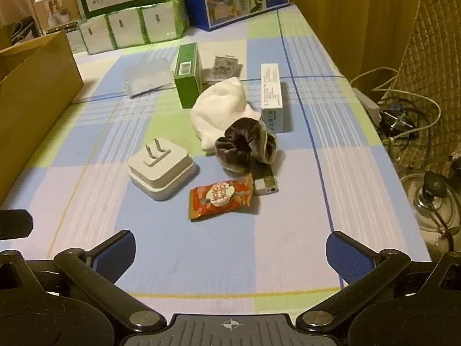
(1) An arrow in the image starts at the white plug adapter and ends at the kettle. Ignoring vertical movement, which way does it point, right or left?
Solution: right
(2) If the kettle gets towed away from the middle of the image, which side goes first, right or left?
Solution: right
